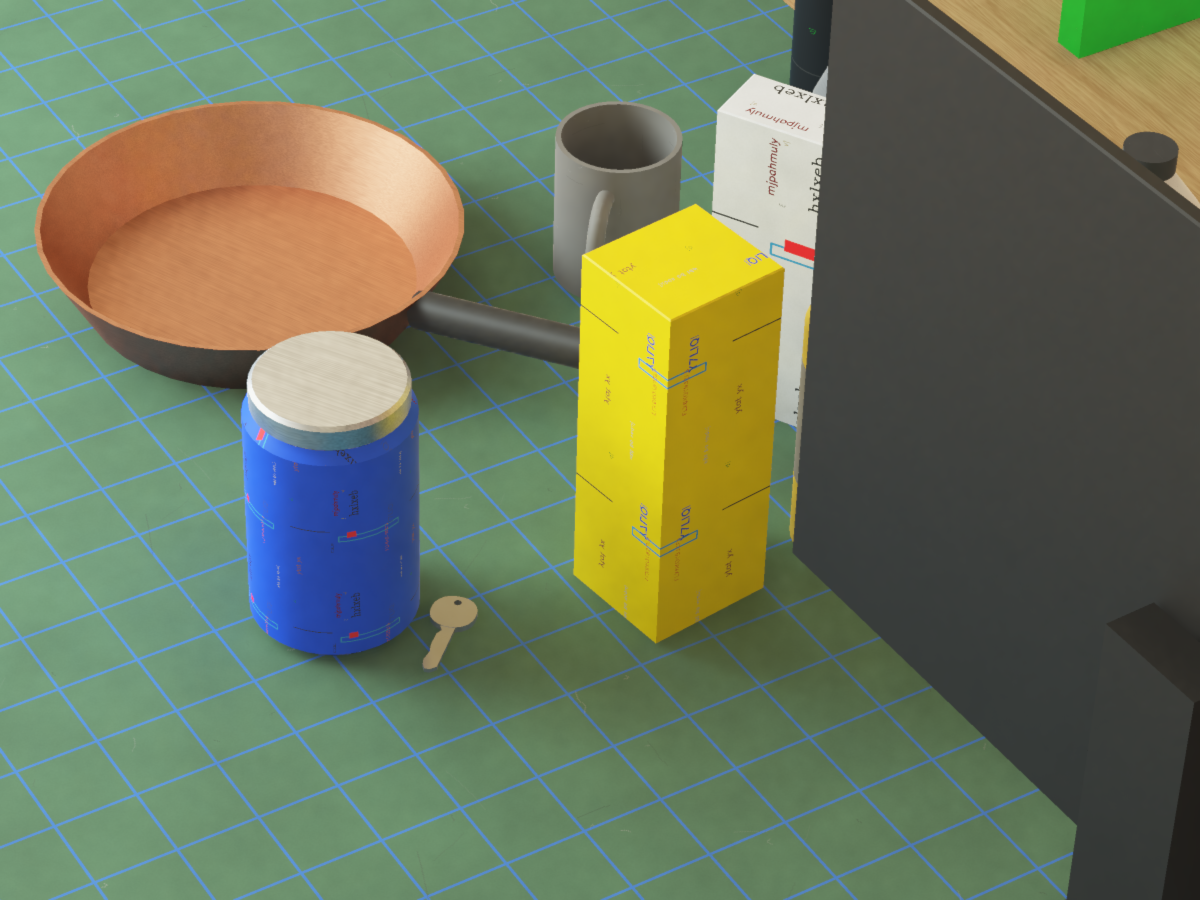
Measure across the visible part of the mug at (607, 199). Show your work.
Physical size: about 7.0 cm
Opposite edges: (554, 198), (679, 201)
Size in the image = sqrt((679 - 554)^2 + (201 - 198)^2) = 125 px
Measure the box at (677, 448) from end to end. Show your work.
Physical size: about 22.1 cm
Opposite edges: (673, 633), (684, 209)
Size in the image = sqrt((684 - 673)^2 + (633 - 209)^2) = 424 px
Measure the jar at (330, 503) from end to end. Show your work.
Physical size: about 16.3 cm
Opposite edges: (329, 331), (332, 654)
Size in the image = sqrt((332 - 329)^2 + (654 - 331)^2) = 323 px
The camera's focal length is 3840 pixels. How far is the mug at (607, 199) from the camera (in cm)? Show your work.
Distance from the camera = focal length * physical size / size in the image = 3840 * 7.0 / 125 = 215.0 cm
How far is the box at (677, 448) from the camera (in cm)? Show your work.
Distance from the camera = focal length * physical size / size in the image = 3840 * 22.1 / 424 = 200.2 cm
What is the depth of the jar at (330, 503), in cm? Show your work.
Distance from the camera = focal length * physical size / size in the image = 3840 * 16.3 / 323 = 193.8 cm
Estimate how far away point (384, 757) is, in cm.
187.8
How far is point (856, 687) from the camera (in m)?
1.926
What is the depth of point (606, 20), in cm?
240.2
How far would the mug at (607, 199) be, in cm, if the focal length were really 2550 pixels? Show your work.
Distance from the camera = focal length * physical size / size in the image = 2550 * 7.0 / 125 = 142.8 cm
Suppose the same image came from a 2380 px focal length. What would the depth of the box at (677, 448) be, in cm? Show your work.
Distance from the camera = focal length * physical size / size in the image = 2380 * 22.1 / 424 = 124.1 cm
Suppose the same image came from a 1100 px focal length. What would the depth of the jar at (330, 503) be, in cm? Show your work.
Distance from the camera = focal length * physical size / size in the image = 1100 * 16.3 / 323 = 55.5 cm
